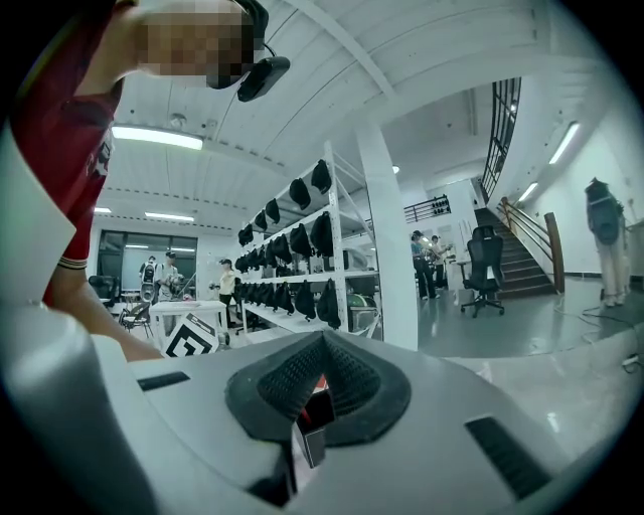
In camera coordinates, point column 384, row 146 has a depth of 1.30 m.
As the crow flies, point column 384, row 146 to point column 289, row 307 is 1.79 m.
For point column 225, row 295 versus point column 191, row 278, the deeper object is point column 191, row 278.
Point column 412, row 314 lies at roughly 1.09 m from the camera.
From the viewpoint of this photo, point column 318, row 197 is 1.56 m away.
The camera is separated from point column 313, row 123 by 1.54 m.
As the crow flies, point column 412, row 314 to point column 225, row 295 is 2.91 m.
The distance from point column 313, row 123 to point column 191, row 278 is 5.12 m.
